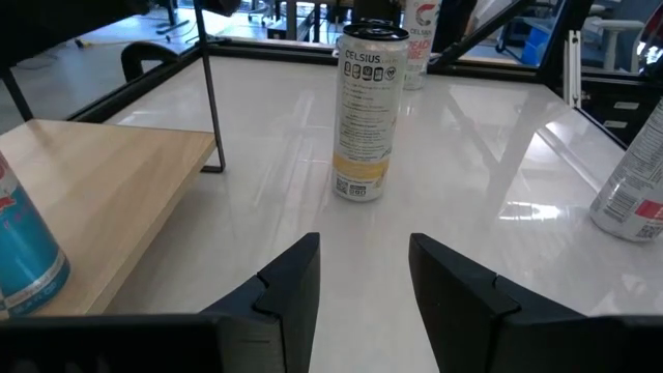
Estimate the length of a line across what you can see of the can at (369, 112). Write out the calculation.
True size: about 5.3 cm
Opposite edges: (336, 110), (397, 114)
Apparent size = sqrt((397 - 336)^2 + (114 - 110)^2) = 61 px
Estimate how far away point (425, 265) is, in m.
0.09
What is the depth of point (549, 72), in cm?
68.7
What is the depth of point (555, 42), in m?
0.66
